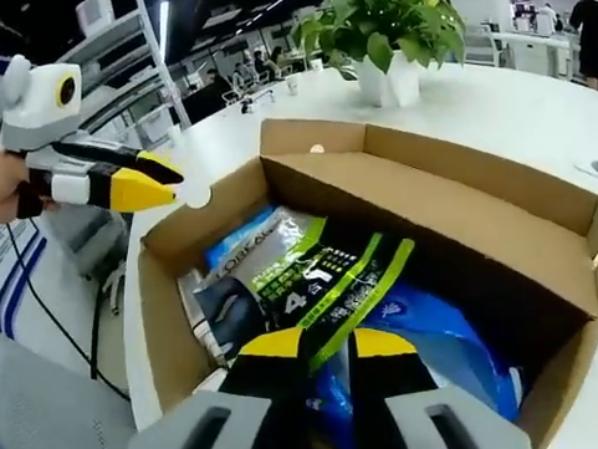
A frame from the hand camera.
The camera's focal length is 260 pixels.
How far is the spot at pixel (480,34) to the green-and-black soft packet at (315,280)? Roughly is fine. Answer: ~130 inches
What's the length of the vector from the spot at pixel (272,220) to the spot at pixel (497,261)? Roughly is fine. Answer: Around 8 inches.
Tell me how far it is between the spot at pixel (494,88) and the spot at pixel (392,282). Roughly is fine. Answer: My estimate is 26 inches.
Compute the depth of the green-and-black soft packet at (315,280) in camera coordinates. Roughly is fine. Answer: 6 inches or so.
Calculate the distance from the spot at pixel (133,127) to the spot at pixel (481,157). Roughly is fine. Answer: About 91 inches, straight-line.
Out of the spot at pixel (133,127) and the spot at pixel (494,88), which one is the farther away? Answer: Looks like the spot at pixel (133,127).
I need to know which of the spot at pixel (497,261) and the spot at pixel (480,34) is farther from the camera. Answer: The spot at pixel (480,34) sits farther back.
